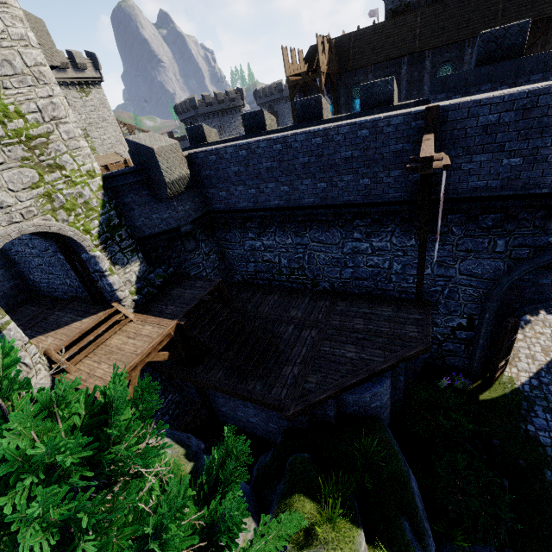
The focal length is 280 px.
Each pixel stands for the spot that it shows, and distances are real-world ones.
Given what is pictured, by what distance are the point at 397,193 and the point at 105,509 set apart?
9945 millimetres

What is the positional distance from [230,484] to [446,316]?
10729mm

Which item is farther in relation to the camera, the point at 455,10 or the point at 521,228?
the point at 455,10

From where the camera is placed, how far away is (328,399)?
8.67m

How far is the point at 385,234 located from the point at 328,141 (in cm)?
404

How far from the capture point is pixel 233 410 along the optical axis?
37.4 ft

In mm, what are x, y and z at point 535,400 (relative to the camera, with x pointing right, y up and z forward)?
(10344, -4974, 11016)

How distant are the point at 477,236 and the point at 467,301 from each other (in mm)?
2724

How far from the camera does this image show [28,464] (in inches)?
69.8

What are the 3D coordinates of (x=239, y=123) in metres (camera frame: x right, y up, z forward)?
(-7.59, 31.51, 57.12)

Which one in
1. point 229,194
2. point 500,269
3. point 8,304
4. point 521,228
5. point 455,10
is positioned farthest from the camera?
point 455,10

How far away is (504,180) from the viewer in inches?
309

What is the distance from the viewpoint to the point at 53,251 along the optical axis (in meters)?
11.2

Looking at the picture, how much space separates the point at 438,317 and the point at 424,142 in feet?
25.2

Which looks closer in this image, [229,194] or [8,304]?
[229,194]

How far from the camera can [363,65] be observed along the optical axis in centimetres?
2720

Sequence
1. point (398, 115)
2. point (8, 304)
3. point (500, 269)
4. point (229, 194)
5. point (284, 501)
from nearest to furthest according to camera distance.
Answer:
1. point (284, 501)
2. point (398, 115)
3. point (500, 269)
4. point (229, 194)
5. point (8, 304)

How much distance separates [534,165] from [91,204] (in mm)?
13629

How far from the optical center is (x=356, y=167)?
9266 millimetres

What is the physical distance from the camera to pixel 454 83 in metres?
9.83

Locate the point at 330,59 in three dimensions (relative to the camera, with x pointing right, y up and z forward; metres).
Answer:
(5.05, 19.91, 25.44)

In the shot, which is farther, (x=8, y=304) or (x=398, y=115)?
(x=8, y=304)

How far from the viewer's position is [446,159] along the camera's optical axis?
6.24m
